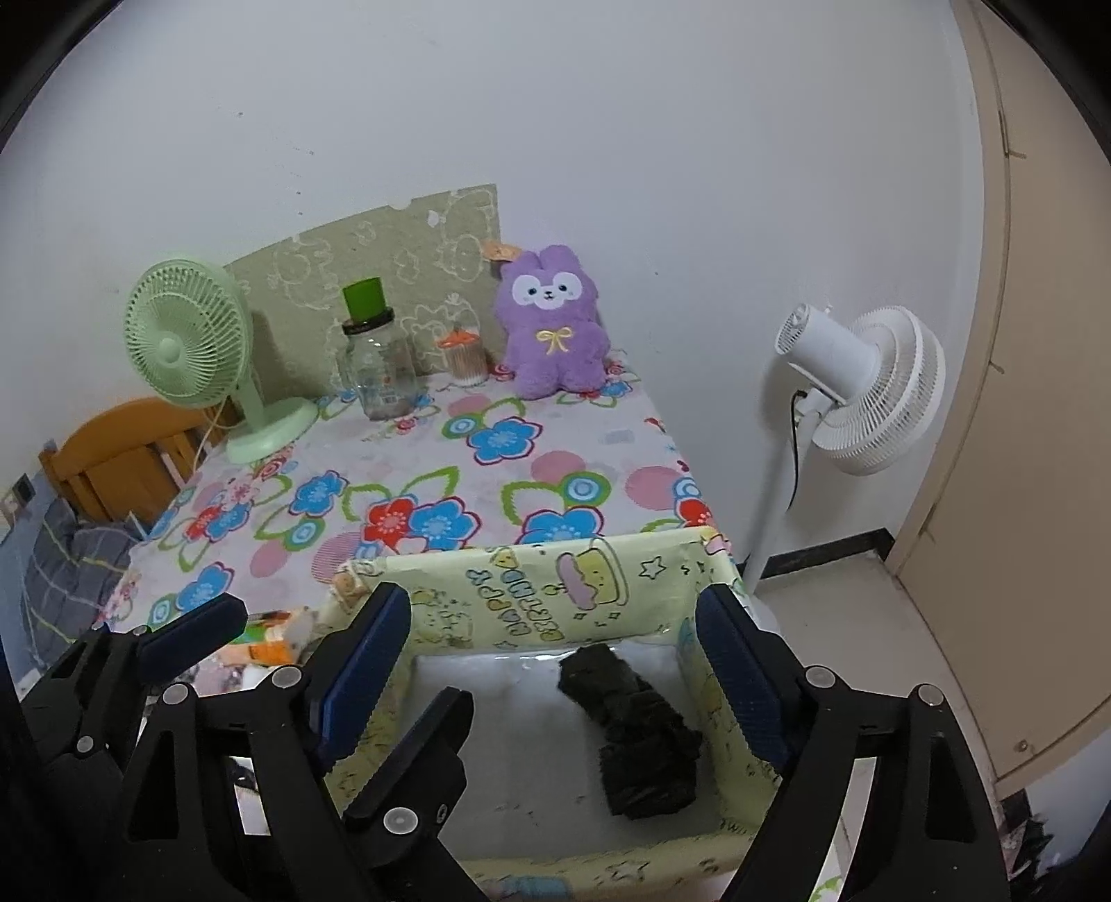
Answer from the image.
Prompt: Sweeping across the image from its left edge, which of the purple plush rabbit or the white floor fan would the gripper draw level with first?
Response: the purple plush rabbit

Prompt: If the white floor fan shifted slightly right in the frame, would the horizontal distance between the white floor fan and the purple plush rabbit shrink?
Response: no

